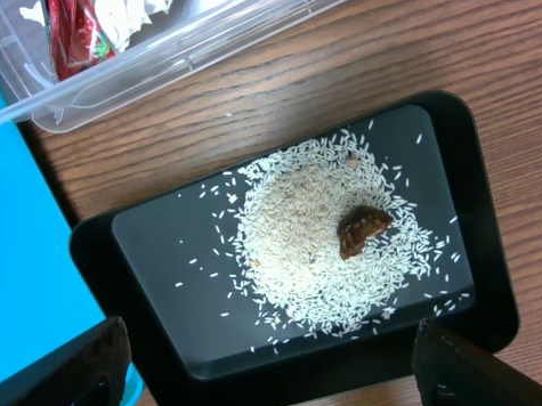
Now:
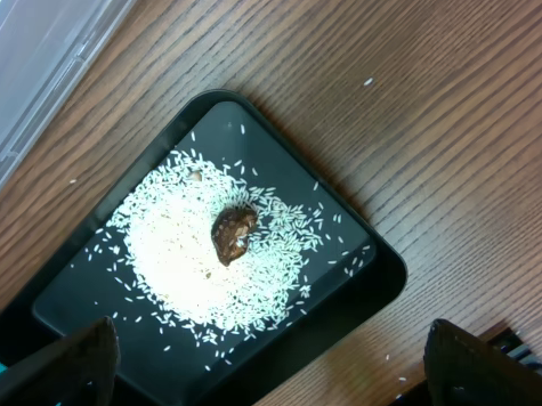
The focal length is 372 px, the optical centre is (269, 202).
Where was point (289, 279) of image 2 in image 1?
[380, 295]
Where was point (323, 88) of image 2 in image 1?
[508, 134]
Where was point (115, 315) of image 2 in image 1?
[193, 261]
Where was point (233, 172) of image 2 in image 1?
[387, 174]
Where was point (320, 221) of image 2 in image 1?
[438, 253]
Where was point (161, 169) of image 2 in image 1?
[323, 141]
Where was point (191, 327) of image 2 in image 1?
[260, 303]
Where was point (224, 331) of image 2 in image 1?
[290, 319]
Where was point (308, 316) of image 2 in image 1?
[377, 338]
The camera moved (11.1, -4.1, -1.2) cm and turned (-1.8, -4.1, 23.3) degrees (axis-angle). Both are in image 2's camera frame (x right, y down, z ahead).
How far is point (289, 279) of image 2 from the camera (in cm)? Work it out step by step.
In image 1: (380, 295)
Lens distortion: small
Without the rotation = (380, 295) rotated by (1.8, 4.1, -23.3) degrees = (435, 227)
Parallax in x = 435 - 289 = 146 px
Pixels from centre = 435 - 269 = 166 px
Depth = (focal length * move right - pixels from centre * move ahead) / parallax = (372 * 11.1 - 166 * (-1.2)) / 146 = (4129.2 - (-199.2)) / 146 = 4328.4 / 146 = 29.6 cm
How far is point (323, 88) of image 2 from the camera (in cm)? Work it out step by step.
In image 1: (508, 134)
Lens distortion: small
Without the rotation = (508, 134) rotated by (1.8, 4.1, -23.3) degrees = (497, 19)
Parallax in x = 497 - 323 = 174 px
Pixels from centre = 497 - 269 = 228 px
Depth = (focal length * move right - pixels from centre * move ahead) / parallax = (372 * 11.1 - 228 * (-1.2)) / 174 = (4129.2 - (-273.6)) / 174 = 4402.8 / 174 = 25.3 cm
